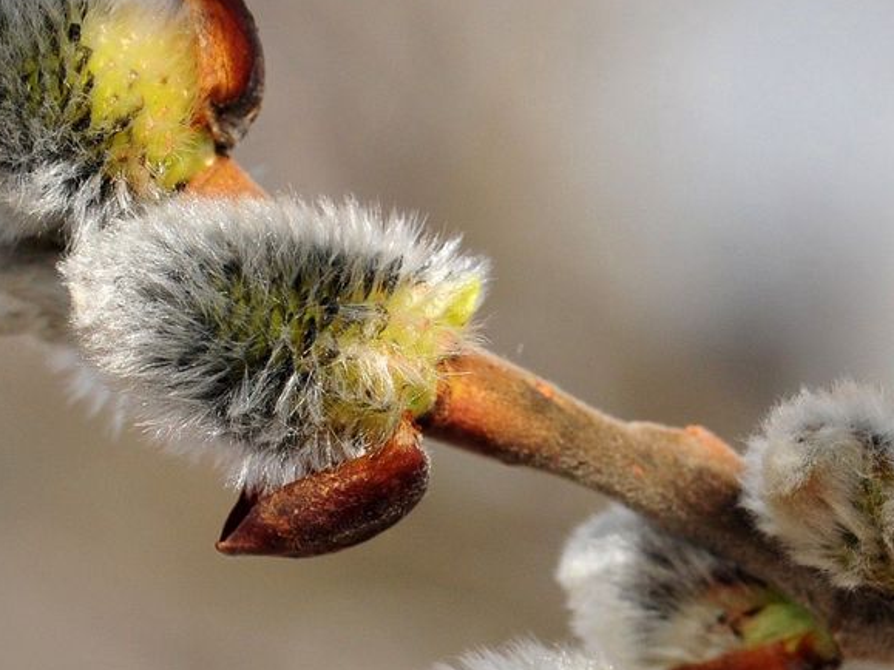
- Tell me how far it is between the white fuzzy catkin @ (272, 326) and the reddish brown bud scale @ (331, 504). (in centimetres) Number only.
= 0.7
- So how far away from us is the white fuzzy catkin @ (272, 326) in this picture? (in centimetres) Number only.
= 7.1
- Give the 3D distance separating the surface at (833, 496) and the surface at (287, 471). (in centimetres) Number only.
= 2.1
- Estimate, in the real 3D scene, the distance from the surface at (724, 616) to the surface at (301, 301). (in centimetres) Number only.
= 2.6
